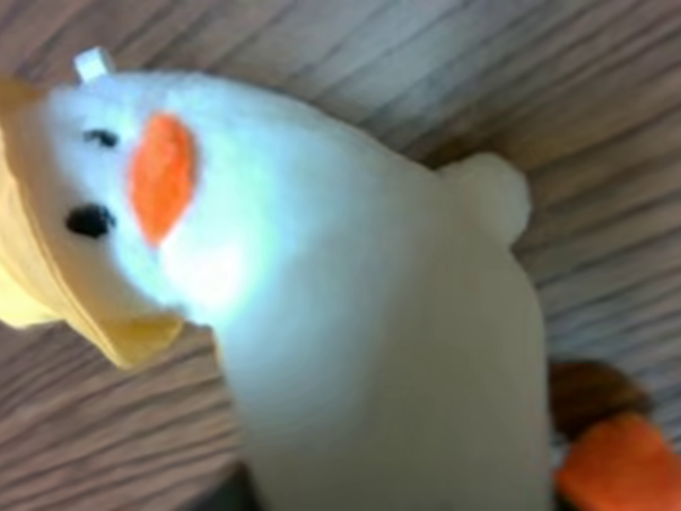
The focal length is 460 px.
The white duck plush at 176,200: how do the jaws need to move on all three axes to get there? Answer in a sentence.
Go 1.1 in to the left, 2.0 in up and 0.5 in back.

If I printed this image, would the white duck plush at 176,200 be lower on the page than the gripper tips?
No.

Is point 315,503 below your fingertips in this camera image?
Yes.

